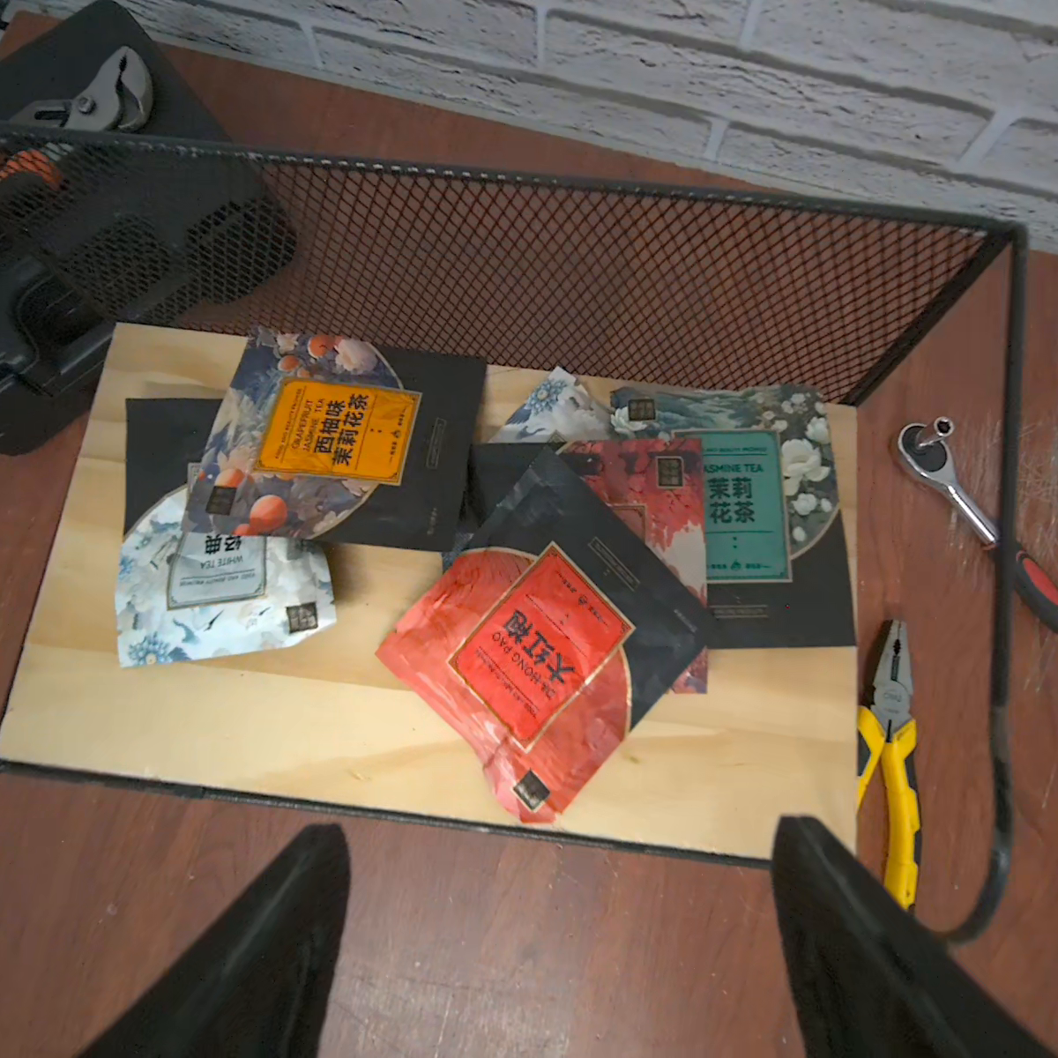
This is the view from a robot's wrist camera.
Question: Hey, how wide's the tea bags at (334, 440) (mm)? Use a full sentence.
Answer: The real-world width of the tea bags at (334, 440) is close to 97 mm.

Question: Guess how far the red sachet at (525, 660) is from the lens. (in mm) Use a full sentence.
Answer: The camera is separated from the red sachet at (525, 660) by 200 mm.

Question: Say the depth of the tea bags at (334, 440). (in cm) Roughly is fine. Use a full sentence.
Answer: The range from the camera to the tea bags at (334, 440) is 22 cm.

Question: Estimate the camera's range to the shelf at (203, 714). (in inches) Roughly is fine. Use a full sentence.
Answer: Along the camera's viewing axis, the shelf at (203, 714) is 8 in out.

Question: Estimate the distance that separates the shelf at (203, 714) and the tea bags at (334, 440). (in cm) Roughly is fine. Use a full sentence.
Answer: The actual distance between the shelf at (203, 714) and the tea bags at (334, 440) is close to 10 cm.

